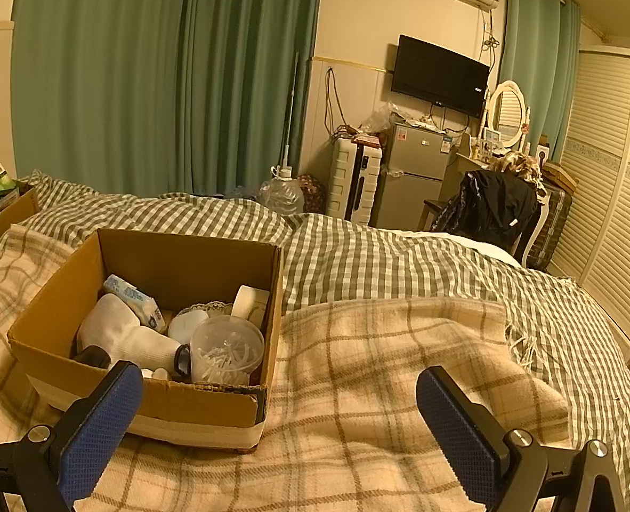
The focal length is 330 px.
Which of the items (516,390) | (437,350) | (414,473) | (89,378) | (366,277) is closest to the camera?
(89,378)

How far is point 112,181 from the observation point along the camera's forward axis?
1.374 m

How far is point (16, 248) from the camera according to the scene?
0.313 m

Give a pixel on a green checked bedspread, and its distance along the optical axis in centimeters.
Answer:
[388, 258], 46.6 centimeters

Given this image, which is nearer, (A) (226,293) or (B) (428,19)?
(A) (226,293)

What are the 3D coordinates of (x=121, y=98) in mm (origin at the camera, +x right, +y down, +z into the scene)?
(-931, -796, 1286)

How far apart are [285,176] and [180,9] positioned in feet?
4.925

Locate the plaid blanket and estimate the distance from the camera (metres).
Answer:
(361,472), 0.212 metres

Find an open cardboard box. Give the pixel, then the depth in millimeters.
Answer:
[185,408], 195 millimeters

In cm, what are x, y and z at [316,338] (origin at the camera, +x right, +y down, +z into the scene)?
(0.3, 9.1, 35.5)

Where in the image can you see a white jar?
(249, 301)

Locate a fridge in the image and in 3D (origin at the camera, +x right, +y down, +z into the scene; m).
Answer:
(409,178), at (0.611, -0.492, 2.014)

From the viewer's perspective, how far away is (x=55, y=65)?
0.739 meters

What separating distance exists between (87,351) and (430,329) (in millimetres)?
347

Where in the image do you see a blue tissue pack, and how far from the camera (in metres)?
(132, 296), 0.314 metres

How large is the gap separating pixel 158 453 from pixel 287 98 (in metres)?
2.362

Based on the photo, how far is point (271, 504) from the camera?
179mm

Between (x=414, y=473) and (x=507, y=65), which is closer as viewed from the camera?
(x=414, y=473)

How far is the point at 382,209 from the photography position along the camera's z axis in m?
2.097

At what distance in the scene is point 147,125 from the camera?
1.663 meters

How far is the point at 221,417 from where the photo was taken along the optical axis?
0.668 feet

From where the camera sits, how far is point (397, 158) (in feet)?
6.409

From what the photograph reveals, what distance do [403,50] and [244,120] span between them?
125.3 cm
